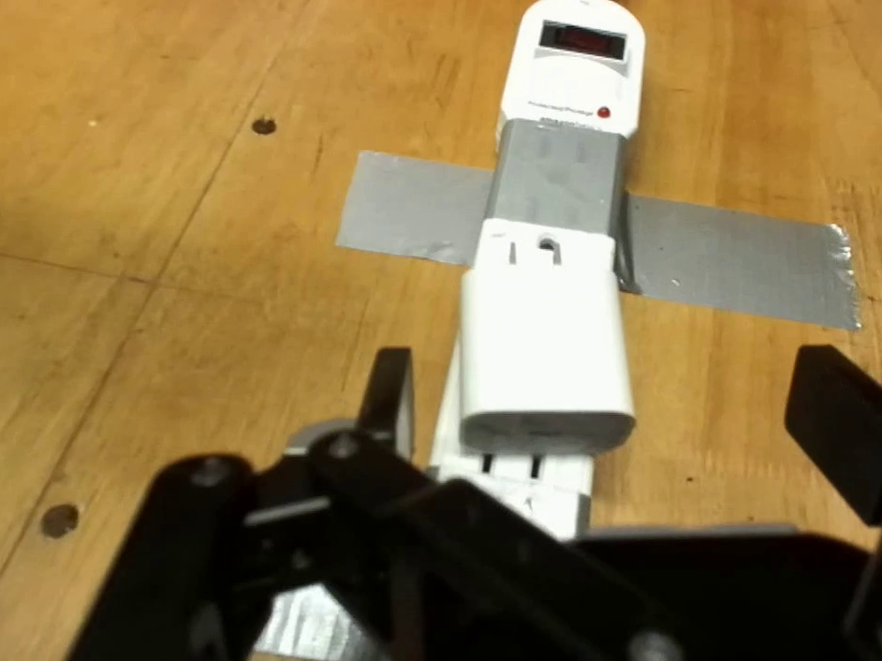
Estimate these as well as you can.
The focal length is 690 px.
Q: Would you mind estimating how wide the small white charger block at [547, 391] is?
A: 4.3 cm
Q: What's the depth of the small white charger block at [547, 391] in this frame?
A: 17.0 cm
